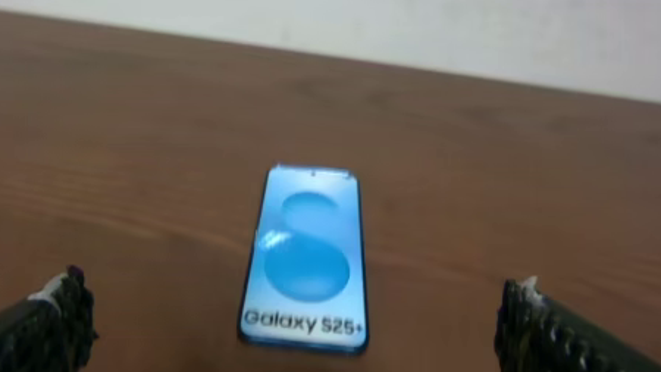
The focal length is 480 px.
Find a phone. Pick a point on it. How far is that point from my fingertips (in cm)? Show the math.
Where the fingertips would meet: at (295, 310), depth ≈ 9.5 cm
Phone: at (303, 308), depth ≈ 28.0 cm
Forward = object depth − fingertip depth = 28.0 − 9.5 = 18.5 cm
Right of the fingertips ≈ 0.3 cm
Down from the fingertips ≈ 6.4 cm
Total distance = √(forward² + right² + down²) = √(18.5² + 0.3² + 6.4²) = 19.6 cm
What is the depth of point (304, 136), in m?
0.451
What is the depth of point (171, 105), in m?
0.472
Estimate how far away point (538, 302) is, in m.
0.086
